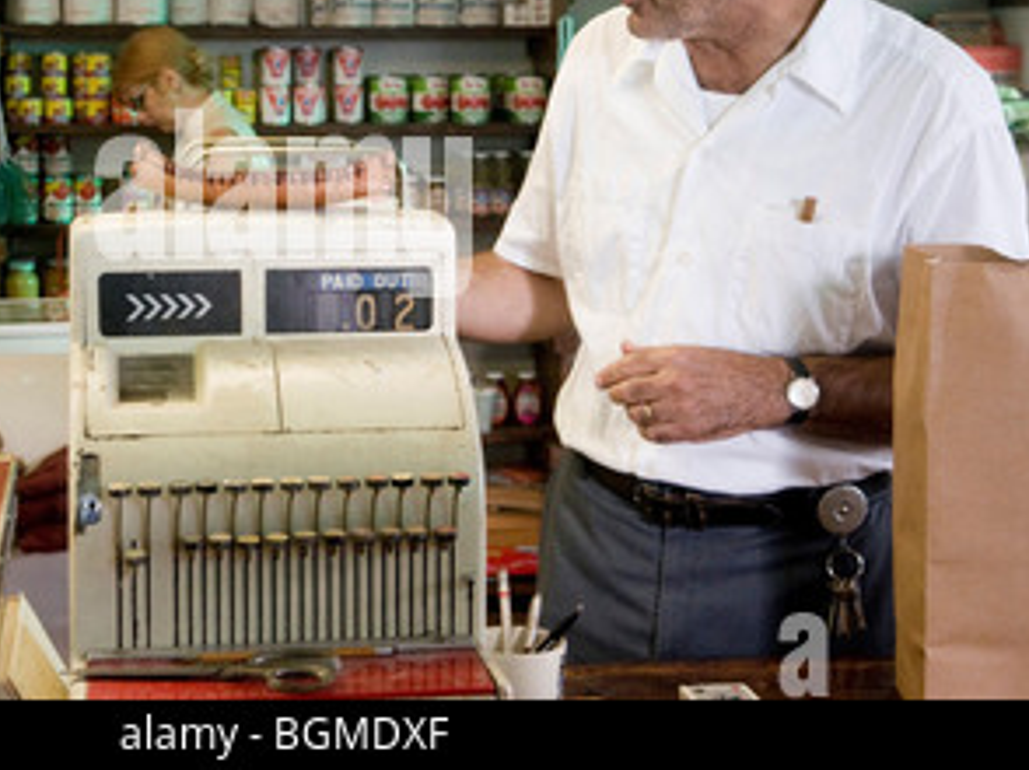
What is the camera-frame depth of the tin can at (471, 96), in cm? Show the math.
Edges: (471, 73), (471, 126)
Physical size across the line of sight ~ 17.2 cm
Size in pixels = 126 - 73 = 53 px
Focal length ~ 1650 px
Depth = focal length * physical size / size in pixels = 1650 * 17.2 / 53 = 535.5 cm
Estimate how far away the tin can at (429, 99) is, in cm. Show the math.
Edges: (429, 74), (429, 124)
Physical size across the line of sight ~ 16.3 cm
Size in pixels = 124 - 74 = 50 px
Depth = focal length * physical size / size in pixels = 1650 * 16.3 / 50 = 537.9 cm
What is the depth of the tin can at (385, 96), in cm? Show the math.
Edges: (388, 74), (388, 126)
Physical size across the line of sight ~ 16.9 cm
Size in pixels = 126 - 74 = 52 px
Depth = focal length * physical size / size in pixels = 1650 * 16.9 / 52 = 536.2 cm
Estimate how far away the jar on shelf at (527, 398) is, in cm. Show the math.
Edges: (526, 371), (528, 426)
Physical size across the line of sight ~ 18.3 cm
Size in pixels = sqrt((528 - 526)**2 + (426 - 371)**2) = 55 px
Depth = focal length * physical size / size in pixels = 1650 * 18.3 / 55 = 549.0 cm
